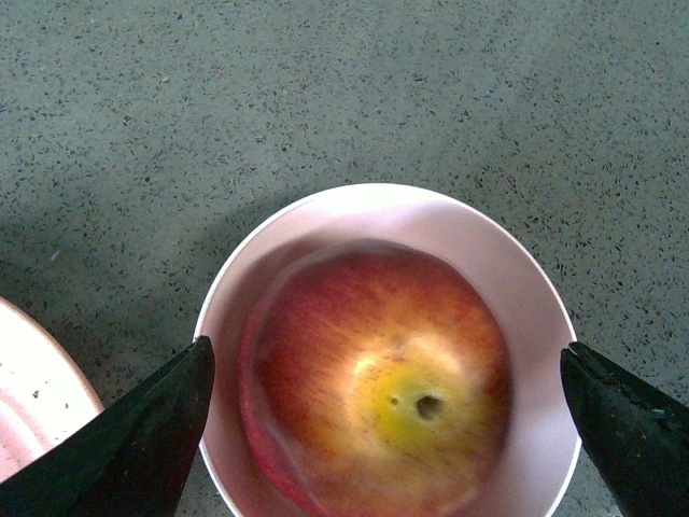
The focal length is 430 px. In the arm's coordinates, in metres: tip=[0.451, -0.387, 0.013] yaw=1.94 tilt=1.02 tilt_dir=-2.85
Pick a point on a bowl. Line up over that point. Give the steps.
Bowl: pixel (429, 221)
Spot straight below the gripper: (377, 360)
Gap right in the picture ~ 0.019 m
Gap up in the picture ~ 0.046 m
Picture right, in the arm's axes = (cos(yaw), sin(yaw)) = (cos(1.94), sin(1.94)) = (-0.361, 0.933)
Picture up, in the arm's axes = (-sin(yaw), cos(yaw)) = (-0.933, -0.361)
Move = gap right * picture right + gap up * picture up = 0.019 * (-0.361, 0.933) + 0.046 * (-0.933, -0.361) = (-0.050, 0.001) m
Target = tip + move = (0.451, -0.387) + (-0.050, 0.001) = (0.401, -0.386) m
Length of the move = sqrt((-0.050)**2 + 0.001**2) = 0.050 m
Lined up before the move (within 0.02 m)? 0.050 >= 0.02, so no
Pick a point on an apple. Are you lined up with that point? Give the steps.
Apple: pixel (377, 388)
Spot straight below the gripper: (377, 360)
Gap right in the picture ~ -0.001 m
Gap up in the picture ~ -0.007 m
Picture right, in the arm's axes = (cos(yaw), sin(yaw)) = (cos(1.94), sin(1.94)) = (-0.361, 0.933)
Picture up, in the arm's axes = (-sin(yaw), cos(yaw)) = (-0.933, -0.361)
Move = gap right * picture right + gap up * picture up = -0.001 * (-0.361, 0.933) + (-0.007) * (-0.933, -0.361) = (0.007, 0.002) m
Target = tip + move = (0.451, -0.387) + (0.007, 0.002) = (0.458, -0.385) m
Length of the move = sqrt(0.007**2 + 0.002**2) = 0.007 m
Lined up (within 0.02 m)? 0.007 < 0.02, so yes
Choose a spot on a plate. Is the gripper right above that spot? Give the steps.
Plate: pixel (48, 401)
Spot straight below the gripper: (377, 360)
Gap right in the picture ~ -0.095 m
Gap up in the picture ~ -0.005 m
Picture right, in the arm's axes = (cos(yaw), sin(yaw)) = (cos(1.94), sin(1.94)) = (-0.361, 0.933)
Picture up, in the arm's axes = (-sin(yaw), cos(yaw)) = (-0.933, -0.361)
Move = gap right * picture right + gap up * picture up = -0.095 * (-0.361, 0.933) + (-0.005) * (-0.933, -0.361) = (0.039, -0.087) m
Target = tip + move = (0.451, -0.387) + (0.039, -0.087) = (0.490, -0.474) m
Length of the move = sqrt(0.039**2 + (-0.087)**2) = 0.095 m
Lined up (within 0.02 m)? 0.095 >= 0.02, so no
